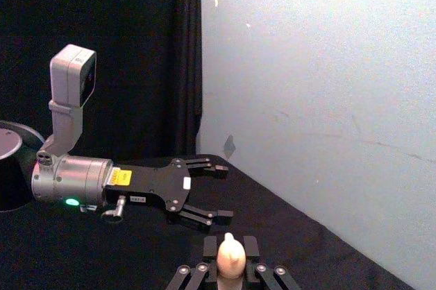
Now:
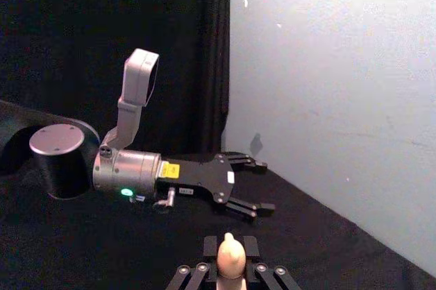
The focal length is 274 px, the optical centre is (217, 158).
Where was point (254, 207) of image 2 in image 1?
[210, 215]
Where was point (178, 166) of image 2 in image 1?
[130, 172]
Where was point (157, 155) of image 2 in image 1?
[106, 161]
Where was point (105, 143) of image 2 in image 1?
[43, 150]
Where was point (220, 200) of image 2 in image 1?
[173, 208]
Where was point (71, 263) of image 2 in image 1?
[14, 281]
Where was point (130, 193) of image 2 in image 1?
[76, 203]
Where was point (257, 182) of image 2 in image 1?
[228, 186]
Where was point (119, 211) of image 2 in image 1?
[78, 220]
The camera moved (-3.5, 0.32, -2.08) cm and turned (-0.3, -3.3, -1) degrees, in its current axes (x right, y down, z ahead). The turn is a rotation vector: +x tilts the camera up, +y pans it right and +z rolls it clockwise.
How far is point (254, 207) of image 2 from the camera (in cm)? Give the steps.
Match in image 1: (210, 215)
Lens distortion: small
With the camera's turn undone = (210, 215) rotated by (0.3, 3.3, 1) degrees = (225, 214)
Disparity in x = 225 − 254 = -29 px
Pixels from centre = 225 − 217 = 8 px
Depth = (focal length × move right − pixels from centre × move ahead) / disparity = (274 × (-3.5) − 8 × (-2.08)) / (-29) = (-959 − (-16.64)) / (-29) = -942.36 / (-29) = 32.5 cm
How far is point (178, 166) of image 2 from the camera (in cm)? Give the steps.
Match in image 1: (130, 172)
Lens distortion: small
With the camera's turn undone = (130, 172) rotated by (0.3, 3.3, 1) degrees = (147, 169)
Disparity in x = 147 − 178 = -31 px
Pixels from centre = 147 − 217 = -70 px
Depth = (focal length × move right − pixels from centre × move ahead) / disparity = (274 × (-3.5) − (-70) × (-2.08)) / (-31) = (-959 − 145.6) / (-31) = -1104.6 / (-31) = 35.6 cm
